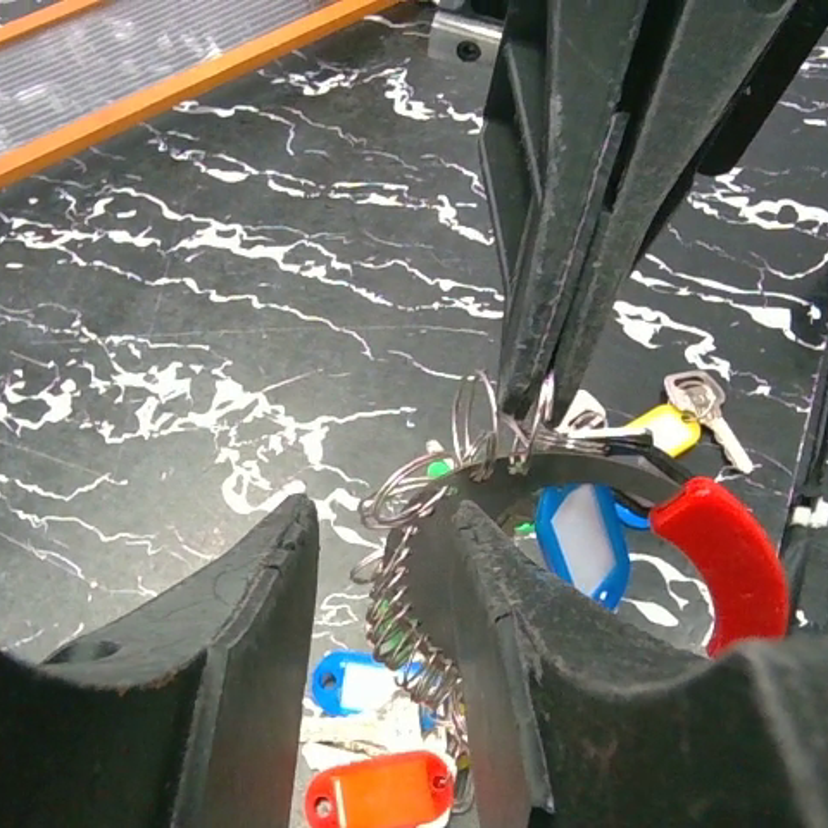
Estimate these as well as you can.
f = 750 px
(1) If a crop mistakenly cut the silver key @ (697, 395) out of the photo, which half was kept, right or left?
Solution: Left
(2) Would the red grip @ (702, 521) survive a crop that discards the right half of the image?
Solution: No
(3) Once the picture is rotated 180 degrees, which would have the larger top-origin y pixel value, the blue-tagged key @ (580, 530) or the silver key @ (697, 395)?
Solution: The silver key
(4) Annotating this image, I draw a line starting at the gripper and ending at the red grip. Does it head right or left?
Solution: Right
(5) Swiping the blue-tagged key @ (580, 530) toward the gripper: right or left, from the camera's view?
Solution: Left
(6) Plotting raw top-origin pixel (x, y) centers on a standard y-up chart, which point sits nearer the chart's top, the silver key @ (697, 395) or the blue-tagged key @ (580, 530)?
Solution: The blue-tagged key
